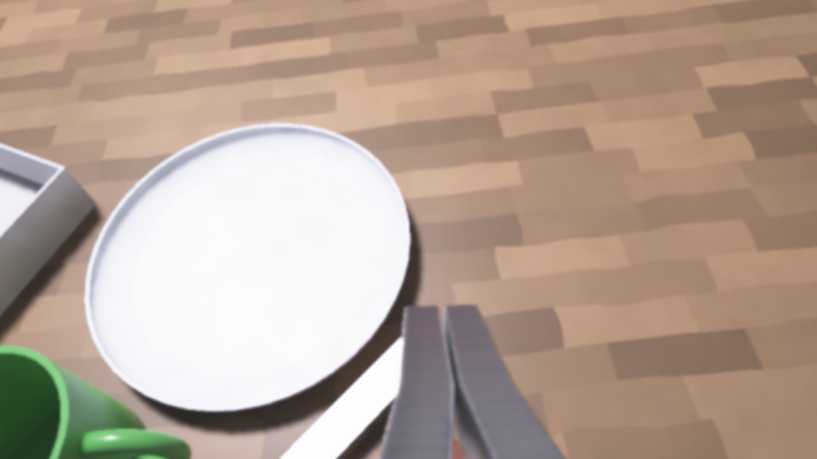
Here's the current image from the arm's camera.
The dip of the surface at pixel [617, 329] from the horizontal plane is 0°.
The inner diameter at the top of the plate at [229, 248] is 20 cm.
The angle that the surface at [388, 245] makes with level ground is 22°.
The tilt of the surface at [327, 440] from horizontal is 0°.
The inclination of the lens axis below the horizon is 57°.
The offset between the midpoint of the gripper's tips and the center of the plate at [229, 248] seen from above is 18 cm.
